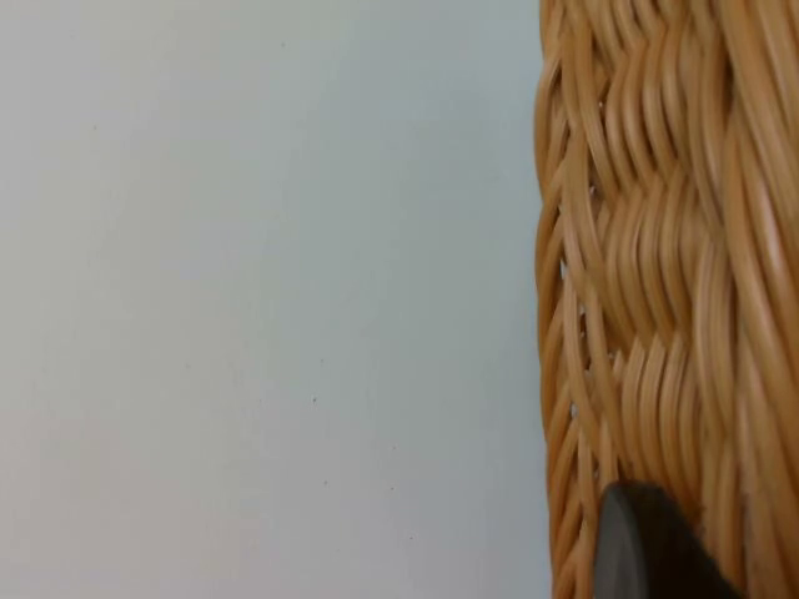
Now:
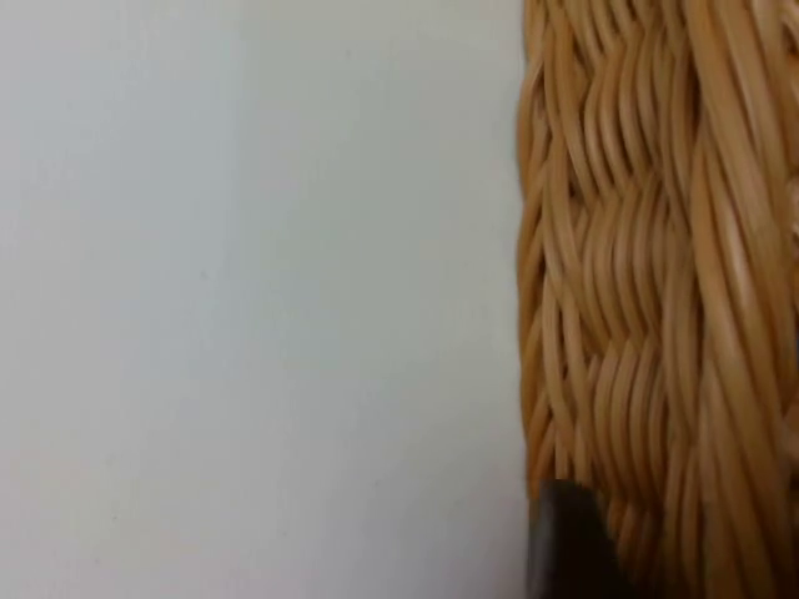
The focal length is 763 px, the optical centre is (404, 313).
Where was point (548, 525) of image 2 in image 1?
on the gripper
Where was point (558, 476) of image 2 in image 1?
on the gripper
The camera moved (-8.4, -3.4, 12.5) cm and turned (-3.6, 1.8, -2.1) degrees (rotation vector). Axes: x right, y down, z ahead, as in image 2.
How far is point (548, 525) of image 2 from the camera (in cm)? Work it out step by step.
Match in image 1: it moves with the camera, so can't triangulate
Estimated depth ≈ 10.2 cm
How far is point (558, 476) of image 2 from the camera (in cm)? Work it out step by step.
Match in image 1: it moves with the camera, so can't triangulate
Estimated depth ≈ 12.3 cm
